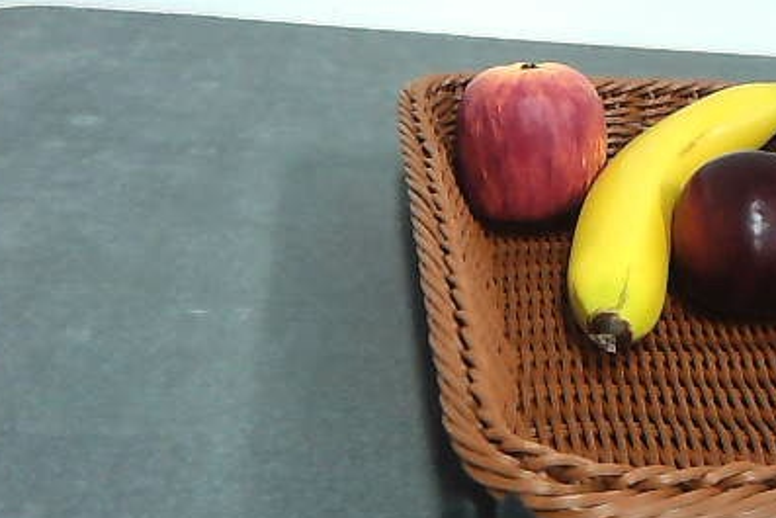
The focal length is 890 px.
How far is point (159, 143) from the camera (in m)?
0.483
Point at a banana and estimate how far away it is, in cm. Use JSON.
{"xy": [659, 192], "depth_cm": 36.7}
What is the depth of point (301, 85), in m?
0.582
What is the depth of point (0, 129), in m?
0.479
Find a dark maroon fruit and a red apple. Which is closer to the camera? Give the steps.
Dark maroon fruit: at (751, 231), depth ≈ 33.4 cm
Red apple: at (530, 137), depth ≈ 37.5 cm
Compare the depths: 33.4 < 37.5
Closer: dark maroon fruit
